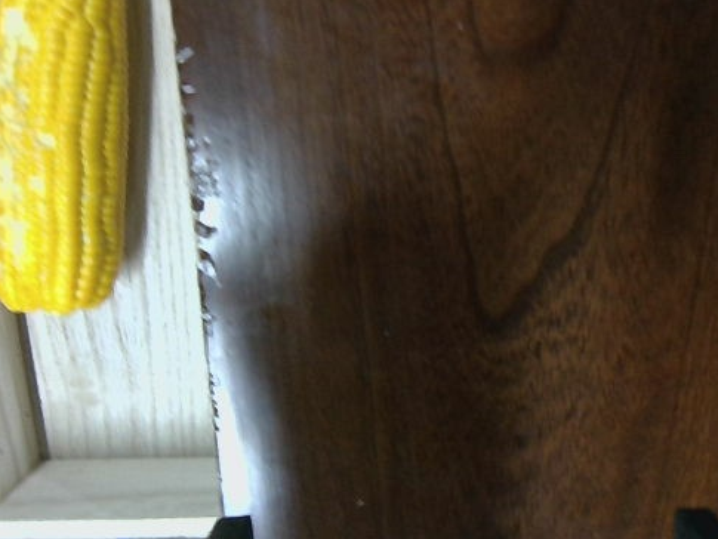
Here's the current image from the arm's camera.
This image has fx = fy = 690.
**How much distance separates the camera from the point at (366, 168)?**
About 8.8 inches.

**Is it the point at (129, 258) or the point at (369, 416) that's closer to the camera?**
The point at (369, 416) sits closer.

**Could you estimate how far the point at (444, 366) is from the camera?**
Looks like 9.5 inches.

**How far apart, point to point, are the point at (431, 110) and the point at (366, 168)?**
Best guess: 1.1 inches.

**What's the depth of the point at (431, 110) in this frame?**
Approximately 8.6 inches.

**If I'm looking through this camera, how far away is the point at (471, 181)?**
Estimated at 8.8 inches.

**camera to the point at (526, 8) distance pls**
It's 8.3 inches away.

